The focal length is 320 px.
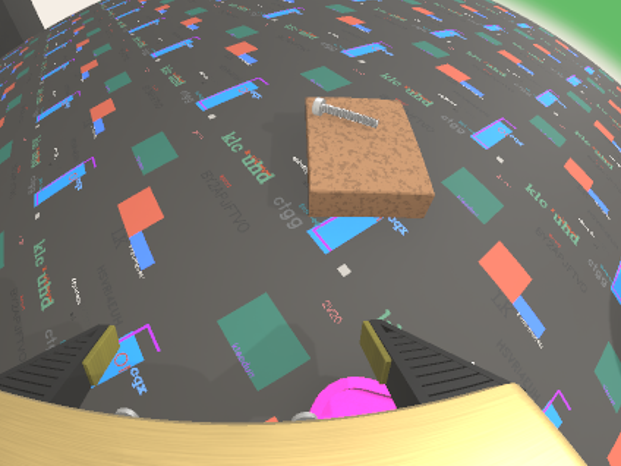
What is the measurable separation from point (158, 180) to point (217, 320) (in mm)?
106

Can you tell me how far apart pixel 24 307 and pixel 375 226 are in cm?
22.2

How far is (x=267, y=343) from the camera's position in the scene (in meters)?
0.136

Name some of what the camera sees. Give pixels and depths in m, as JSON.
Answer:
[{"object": "bolt", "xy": [339, 113], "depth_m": 0.181}, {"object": "box", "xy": [365, 163], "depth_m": 0.167}]

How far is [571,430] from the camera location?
108mm

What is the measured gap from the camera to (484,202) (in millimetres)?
185

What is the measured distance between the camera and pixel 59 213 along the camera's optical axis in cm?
17.5

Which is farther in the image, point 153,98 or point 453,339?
point 153,98

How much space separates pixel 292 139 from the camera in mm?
209

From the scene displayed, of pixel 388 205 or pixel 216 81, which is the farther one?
pixel 216 81

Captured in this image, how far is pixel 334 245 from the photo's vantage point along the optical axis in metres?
0.165

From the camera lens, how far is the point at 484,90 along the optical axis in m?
0.265

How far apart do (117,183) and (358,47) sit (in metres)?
0.269

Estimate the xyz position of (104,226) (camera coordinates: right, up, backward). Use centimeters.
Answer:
(-12.8, 0.6, -16.9)

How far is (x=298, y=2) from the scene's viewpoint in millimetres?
393

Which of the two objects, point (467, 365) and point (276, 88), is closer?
point (467, 365)

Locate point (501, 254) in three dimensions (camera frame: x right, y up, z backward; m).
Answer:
(0.114, -0.011, -0.165)

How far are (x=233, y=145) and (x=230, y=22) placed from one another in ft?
0.868
